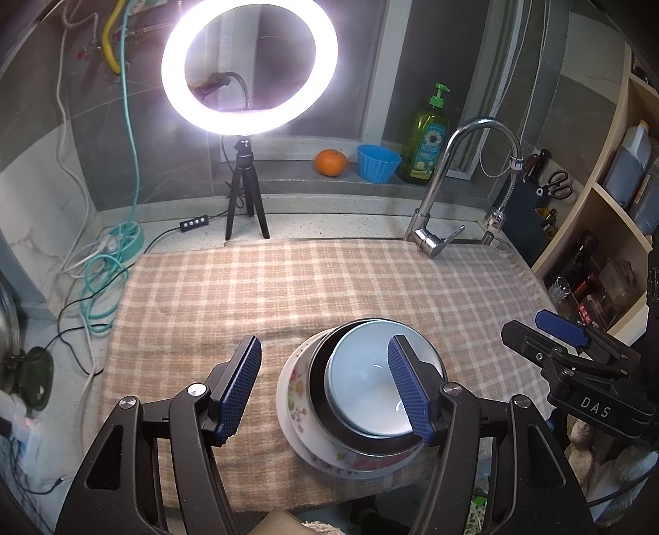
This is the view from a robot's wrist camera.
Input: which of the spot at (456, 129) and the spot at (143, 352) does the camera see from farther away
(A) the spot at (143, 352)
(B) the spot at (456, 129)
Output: B
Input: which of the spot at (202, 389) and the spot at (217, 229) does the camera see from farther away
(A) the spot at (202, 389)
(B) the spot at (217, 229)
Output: B
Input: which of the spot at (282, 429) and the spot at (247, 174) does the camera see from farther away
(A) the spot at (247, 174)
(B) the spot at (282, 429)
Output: A
